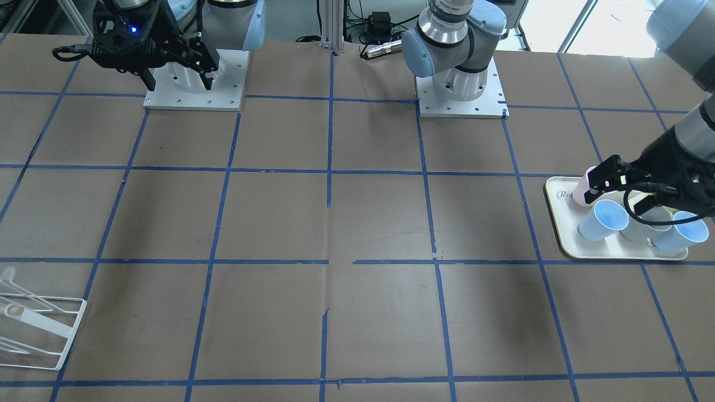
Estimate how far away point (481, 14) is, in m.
0.926
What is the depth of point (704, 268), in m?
0.886
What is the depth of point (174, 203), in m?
0.904
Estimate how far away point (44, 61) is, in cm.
110.7
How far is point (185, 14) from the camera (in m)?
0.894
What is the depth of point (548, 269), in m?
0.868
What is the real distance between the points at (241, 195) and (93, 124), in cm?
45.5
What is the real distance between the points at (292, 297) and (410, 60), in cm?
62.1
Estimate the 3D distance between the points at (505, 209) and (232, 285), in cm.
65.4
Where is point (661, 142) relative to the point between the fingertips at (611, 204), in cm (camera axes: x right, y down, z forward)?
-1.2, -8.7, -12.5
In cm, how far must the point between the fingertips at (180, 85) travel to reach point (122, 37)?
17.3
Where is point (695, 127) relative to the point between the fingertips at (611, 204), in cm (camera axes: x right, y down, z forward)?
-0.5, -9.8, -17.3
